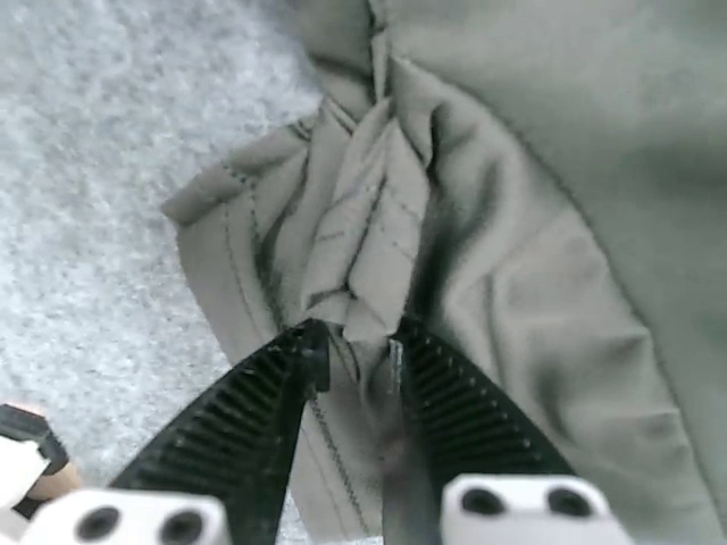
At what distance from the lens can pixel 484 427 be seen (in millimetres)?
90

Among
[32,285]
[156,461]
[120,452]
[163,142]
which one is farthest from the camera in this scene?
[120,452]

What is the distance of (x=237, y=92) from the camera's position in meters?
0.098

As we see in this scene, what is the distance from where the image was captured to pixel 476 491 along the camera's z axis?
0.076 m

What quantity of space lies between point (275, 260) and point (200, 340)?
0.033m

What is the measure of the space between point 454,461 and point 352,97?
6.7 cm

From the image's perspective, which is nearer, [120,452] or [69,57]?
[69,57]

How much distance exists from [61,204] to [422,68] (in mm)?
84

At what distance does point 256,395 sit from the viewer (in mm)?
101

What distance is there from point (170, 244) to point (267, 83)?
0.044 meters

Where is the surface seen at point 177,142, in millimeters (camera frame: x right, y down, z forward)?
(-36, -25, 105)

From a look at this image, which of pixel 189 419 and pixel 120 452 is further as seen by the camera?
pixel 120 452

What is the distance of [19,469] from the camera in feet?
0.498

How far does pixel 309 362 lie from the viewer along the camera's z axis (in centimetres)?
11.7

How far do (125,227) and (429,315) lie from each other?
2.82 inches

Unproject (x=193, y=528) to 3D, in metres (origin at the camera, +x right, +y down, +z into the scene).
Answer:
(-0.023, 0.037, 0.072)

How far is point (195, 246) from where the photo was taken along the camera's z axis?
0.116 m

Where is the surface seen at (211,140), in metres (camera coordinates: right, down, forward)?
(-0.029, -0.025, 0.104)

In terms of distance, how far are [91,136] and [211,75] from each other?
0.030 meters

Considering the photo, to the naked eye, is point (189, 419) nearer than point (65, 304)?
Yes

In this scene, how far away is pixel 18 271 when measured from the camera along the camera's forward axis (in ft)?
0.417

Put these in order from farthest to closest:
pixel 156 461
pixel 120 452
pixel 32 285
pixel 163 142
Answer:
pixel 120 452
pixel 32 285
pixel 163 142
pixel 156 461

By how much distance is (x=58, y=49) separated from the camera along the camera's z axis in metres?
0.098
